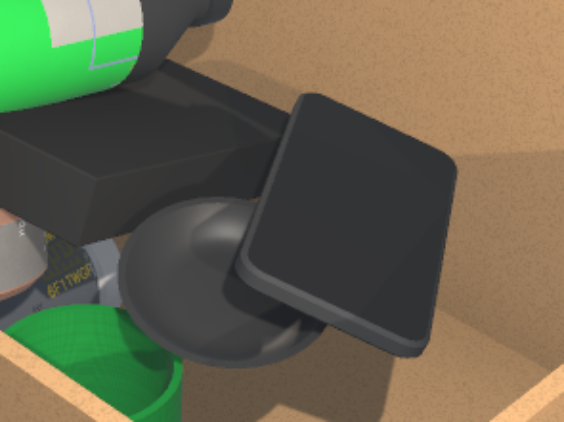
Checking the point at x=478, y=264 against the point at x=111, y=12, the one with less depth is the point at x=111, y=12.
In this photo, of the point at x=203, y=4 and the point at x=337, y=325, the more distant one is the point at x=203, y=4.
The camera depth at the point at x=35, y=147 is 606 mm.
Measured from the camera, the point at x=251, y=6 is 781 mm away.
Seen from the camera, the point at x=201, y=258 lies at a depth of 622 mm.
